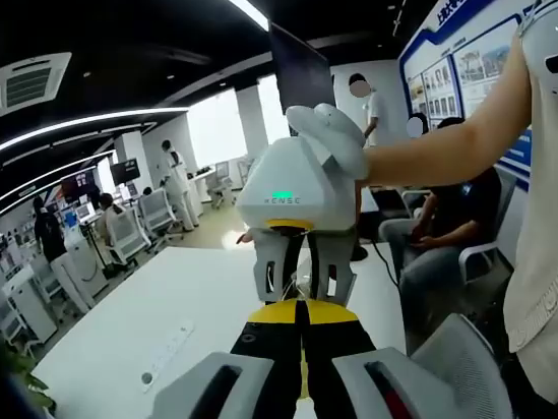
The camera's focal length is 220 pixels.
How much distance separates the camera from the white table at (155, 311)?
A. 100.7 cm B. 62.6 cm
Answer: B
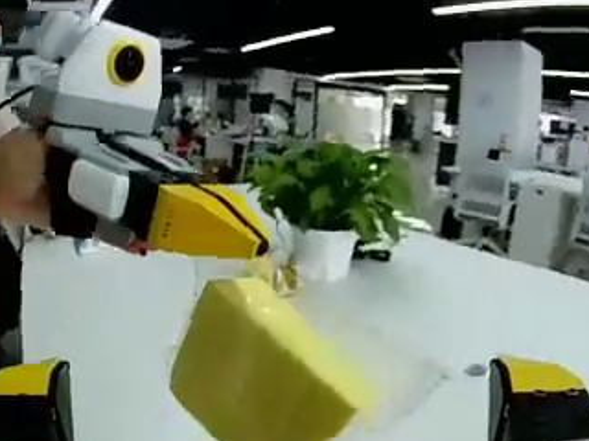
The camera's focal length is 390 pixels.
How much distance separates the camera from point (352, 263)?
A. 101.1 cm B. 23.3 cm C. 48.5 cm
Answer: A
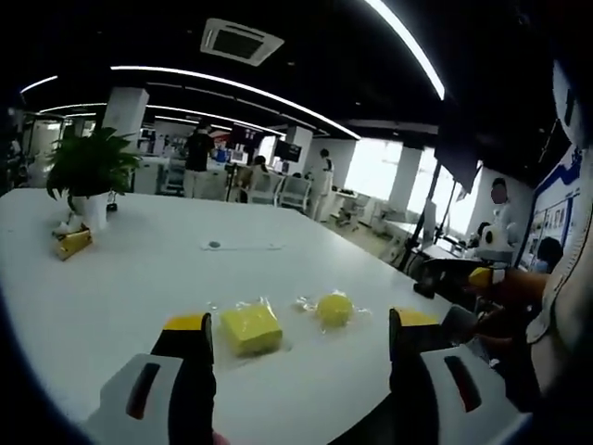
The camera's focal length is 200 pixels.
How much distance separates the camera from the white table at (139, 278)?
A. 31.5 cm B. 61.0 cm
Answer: A
